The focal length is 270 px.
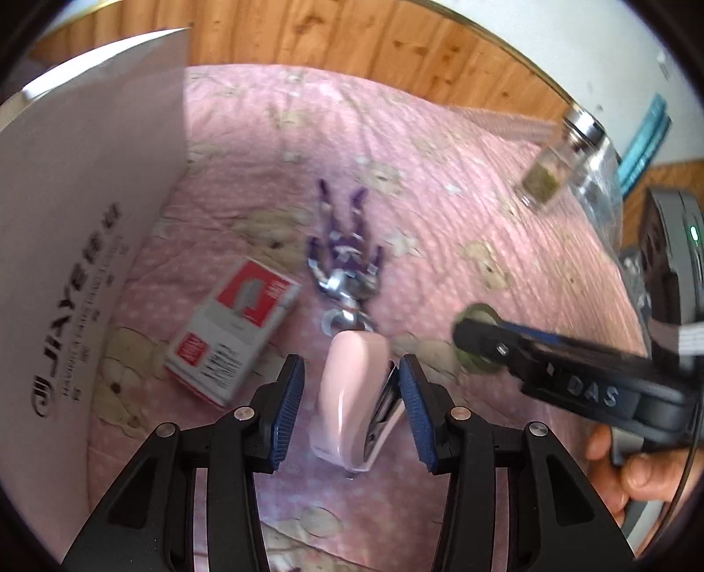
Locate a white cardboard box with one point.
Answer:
(84, 247)

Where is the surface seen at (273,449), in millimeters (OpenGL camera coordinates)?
(-21, -45, -66)

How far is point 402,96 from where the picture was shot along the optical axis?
41.5 cm

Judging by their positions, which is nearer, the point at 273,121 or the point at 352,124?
the point at 273,121

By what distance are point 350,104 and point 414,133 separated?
10.0 cm

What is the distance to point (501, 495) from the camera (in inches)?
4.52

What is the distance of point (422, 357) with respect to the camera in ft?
0.50

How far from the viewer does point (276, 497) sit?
0.09 m

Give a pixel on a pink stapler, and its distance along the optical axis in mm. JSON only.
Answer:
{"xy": [352, 387], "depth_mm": 103}

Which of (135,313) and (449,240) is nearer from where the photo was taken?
(135,313)

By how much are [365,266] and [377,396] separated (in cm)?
8.8

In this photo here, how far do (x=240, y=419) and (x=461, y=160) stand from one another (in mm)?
387

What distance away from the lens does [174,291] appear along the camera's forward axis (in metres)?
0.13

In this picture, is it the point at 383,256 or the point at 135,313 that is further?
the point at 383,256

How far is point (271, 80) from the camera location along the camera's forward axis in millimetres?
321

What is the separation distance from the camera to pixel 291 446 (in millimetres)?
109

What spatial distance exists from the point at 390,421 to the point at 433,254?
0.13 m

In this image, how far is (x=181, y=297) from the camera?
0.13 meters

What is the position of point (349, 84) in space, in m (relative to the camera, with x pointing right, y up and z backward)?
(0.001, 0.366, -0.377)
